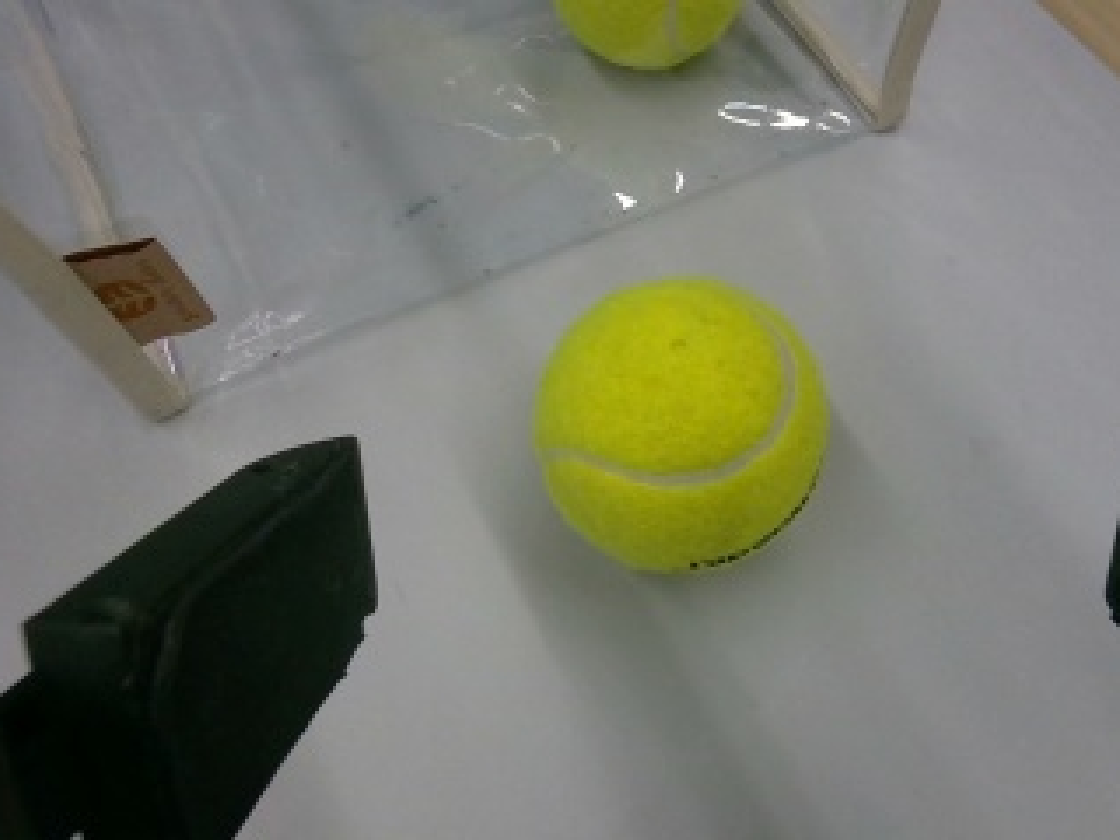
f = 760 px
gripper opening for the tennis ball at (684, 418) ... 6.1 cm
